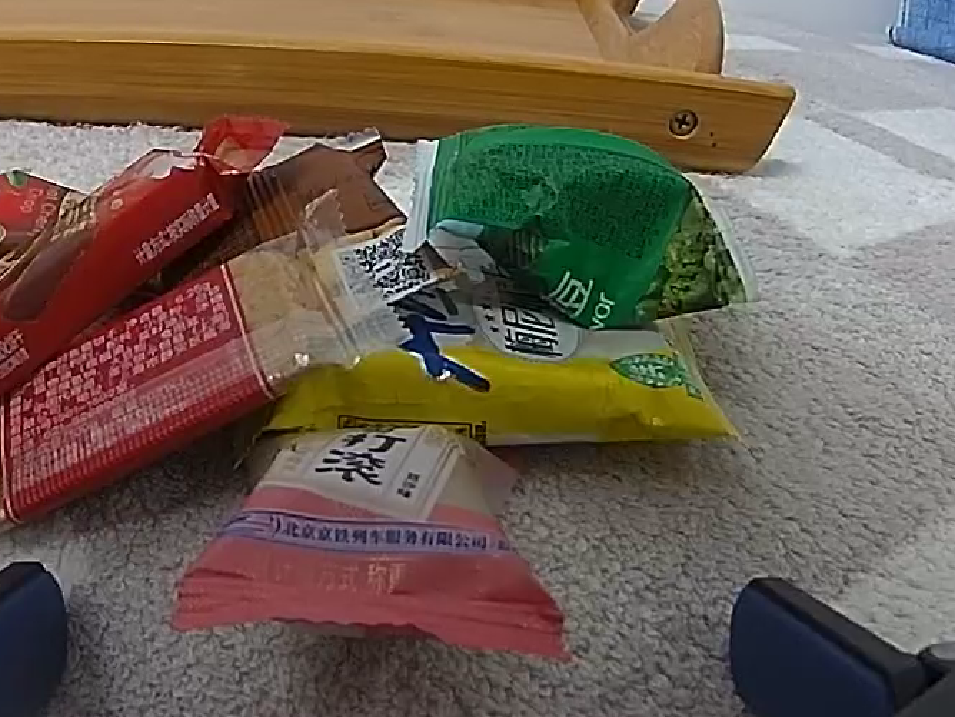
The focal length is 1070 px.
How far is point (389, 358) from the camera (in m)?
0.165
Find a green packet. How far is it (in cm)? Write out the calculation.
Location: (592, 222)
Edges: (409, 215), (728, 238)
Apparent size = √((728 − 409)² + (238 − 215)²) = 320 px
True size ≈ 5.7 cm
Distance = focal length × true size / apparent size = 1070 × 5.7 / 320 = 19.1 cm
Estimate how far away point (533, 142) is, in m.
0.191
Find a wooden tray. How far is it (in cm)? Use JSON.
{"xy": [273, 55], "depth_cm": 28.0}
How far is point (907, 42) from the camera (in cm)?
62.3
